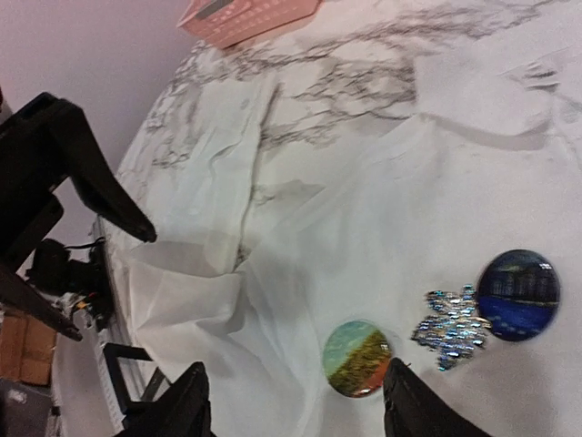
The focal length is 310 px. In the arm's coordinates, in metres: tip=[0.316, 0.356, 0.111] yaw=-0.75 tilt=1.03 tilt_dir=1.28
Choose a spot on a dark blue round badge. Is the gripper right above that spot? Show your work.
Dark blue round badge: at (518, 289)
Where the gripper would land: (380, 363)
Gap right in the picture ≈ 0.076 m
Gap up in the picture ≈ 0.026 m
Picture right, in the arm's axes = (cos(yaw), sin(yaw)) = (cos(-0.75), sin(-0.75)) = (0.732, -0.682)
Picture up, in the arm's axes = (-sin(yaw), cos(yaw)) = (0.682, 0.732)
Move = gap right × picture right + gap up × picture up = 0.076 × (0.732, -0.682) + 0.026 × (0.682, 0.732) = (0.073, -0.033) m
New position = tip + move = (0.316, 0.356) + (0.073, -0.033) = (0.389, 0.323) m
Length of the move = √(0.073² + (-0.033)²) = 0.080 m
Lined up (within 0.02 m)? 0.080 ≥ 0.02, so no
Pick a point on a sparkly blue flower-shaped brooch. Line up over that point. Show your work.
Sparkly blue flower-shaped brooch: at (453, 331)
Where the gripper would land: (380, 363)
Gap right in the picture ≈ 0.040 m
Gap up in the picture ≈ 0.013 m
Picture right, in the arm's axes = (cos(yaw), sin(yaw)) = (cos(-0.75), sin(-0.75)) = (0.732, -0.682)
Picture up, in the arm's axes = (-sin(yaw), cos(yaw)) = (0.682, 0.732)
Move = gap right × picture right + gap up × picture up = 0.040 × (0.732, -0.682) + 0.013 × (0.682, 0.732) = (0.038, -0.018) m
New position = tip + move = (0.316, 0.356) + (0.038, -0.018) = (0.354, 0.338) m
Length of the move = √(0.038² + (-0.018)²) = 0.042 m
Lined up before moving (within 0.02 m)? 0.042 ≥ 0.02, so no
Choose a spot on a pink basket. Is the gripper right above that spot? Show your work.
Pink basket: at (243, 18)
Where the gripper would land: (380, 363)
Gap right in the picture ≈ -0.101 m
Gap up in the picture ≈ 0.383 m
Picture right, in the arm's axes = (cos(yaw), sin(yaw)) = (cos(-0.75), sin(-0.75)) = (0.732, -0.682)
Picture up, in the arm's axes = (-sin(yaw), cos(yaw)) = (0.682, 0.732)
Move = gap right × picture right + gap up × picture up = -0.101 × (0.732, -0.682) + 0.383 × (0.682, 0.732) = (0.187, 0.349) m
New position = tip + move = (0.316, 0.356) + (0.187, 0.349) = (0.503, 0.705) m
Length of the move = √(0.187² + 0.349²) = 0.396 m
Lined up (within 0.02 m)? 0.396 ≥ 0.02, so no
